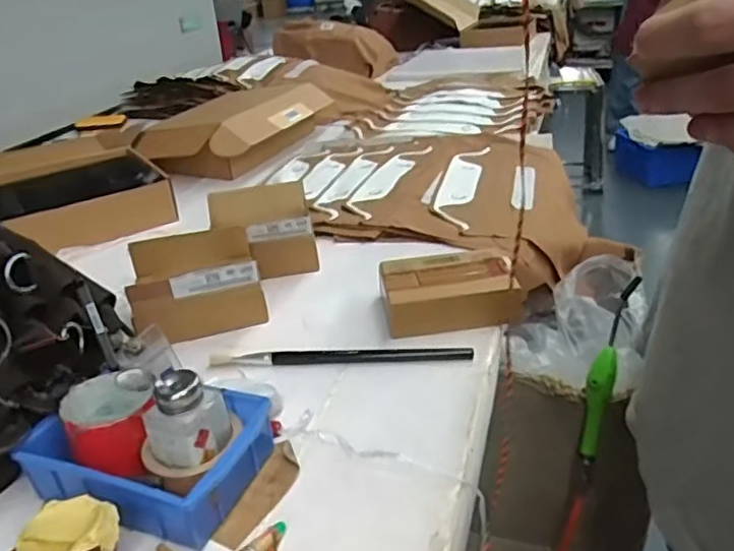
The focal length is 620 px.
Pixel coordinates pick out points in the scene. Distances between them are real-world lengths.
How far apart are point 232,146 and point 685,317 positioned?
946 mm

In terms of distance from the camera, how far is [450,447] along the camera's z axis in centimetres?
58.4

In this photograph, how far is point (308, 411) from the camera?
0.645m

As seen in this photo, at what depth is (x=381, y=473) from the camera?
56.3 centimetres

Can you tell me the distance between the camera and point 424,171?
1.158 m

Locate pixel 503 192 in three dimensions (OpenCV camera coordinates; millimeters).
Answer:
(234, -142, 1064)

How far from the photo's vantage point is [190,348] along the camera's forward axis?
0.746 metres

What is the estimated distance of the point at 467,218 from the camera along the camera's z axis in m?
1.007

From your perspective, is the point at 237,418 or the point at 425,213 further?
the point at 425,213

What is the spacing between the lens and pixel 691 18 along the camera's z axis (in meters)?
0.212

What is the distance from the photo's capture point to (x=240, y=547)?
50.4cm

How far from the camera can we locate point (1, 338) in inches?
21.40

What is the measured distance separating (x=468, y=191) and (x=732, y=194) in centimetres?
68.3

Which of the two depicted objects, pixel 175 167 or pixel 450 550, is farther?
pixel 175 167

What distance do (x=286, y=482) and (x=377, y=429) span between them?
0.352 feet

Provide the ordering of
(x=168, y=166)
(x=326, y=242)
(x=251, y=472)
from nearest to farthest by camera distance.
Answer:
(x=251, y=472) < (x=326, y=242) < (x=168, y=166)

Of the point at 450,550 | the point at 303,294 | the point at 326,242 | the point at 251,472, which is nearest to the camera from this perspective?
the point at 450,550

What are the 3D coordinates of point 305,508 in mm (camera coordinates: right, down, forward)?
(-53, 199, 532)

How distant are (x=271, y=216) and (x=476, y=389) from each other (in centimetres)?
46.1

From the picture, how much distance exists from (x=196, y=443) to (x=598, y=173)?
8.192ft

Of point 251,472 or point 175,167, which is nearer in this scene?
point 251,472

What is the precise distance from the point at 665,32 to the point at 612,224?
2.533 metres

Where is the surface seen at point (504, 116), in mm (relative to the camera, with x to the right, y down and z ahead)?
(304, -352, 1376)
